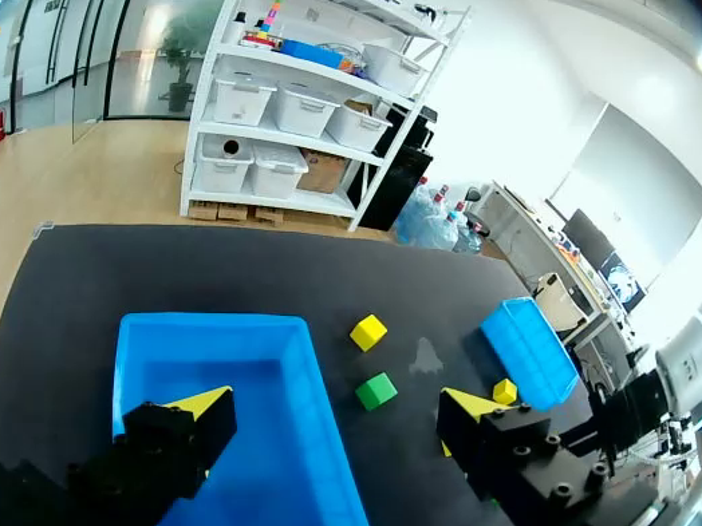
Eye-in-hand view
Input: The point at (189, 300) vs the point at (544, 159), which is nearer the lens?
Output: the point at (189, 300)
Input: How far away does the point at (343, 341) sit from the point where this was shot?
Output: 0.35m
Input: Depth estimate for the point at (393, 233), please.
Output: 2.14m
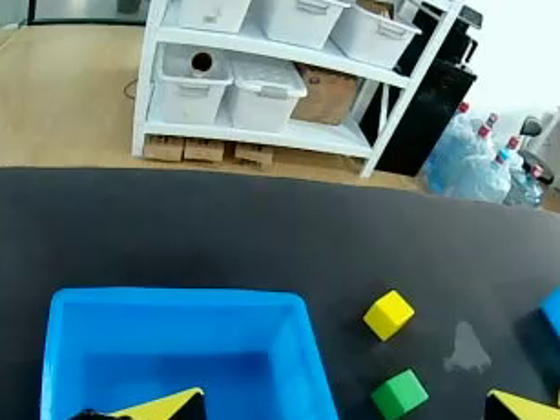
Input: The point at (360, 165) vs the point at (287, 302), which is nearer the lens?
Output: the point at (287, 302)
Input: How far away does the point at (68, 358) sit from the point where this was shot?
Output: 0.21m
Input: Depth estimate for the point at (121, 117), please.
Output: 1.73m
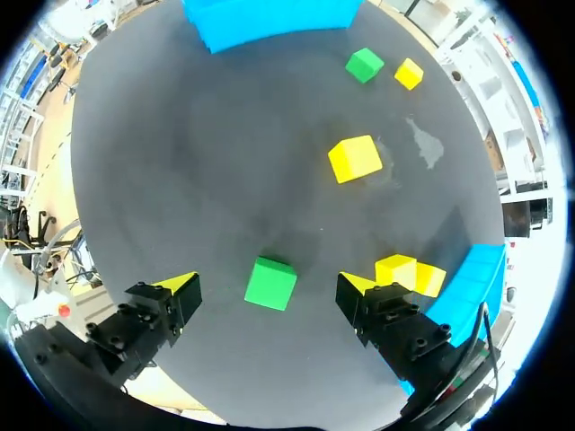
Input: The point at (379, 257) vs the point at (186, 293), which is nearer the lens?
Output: the point at (186, 293)
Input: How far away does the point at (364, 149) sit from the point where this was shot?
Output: 0.13m
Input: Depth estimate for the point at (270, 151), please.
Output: 0.16m
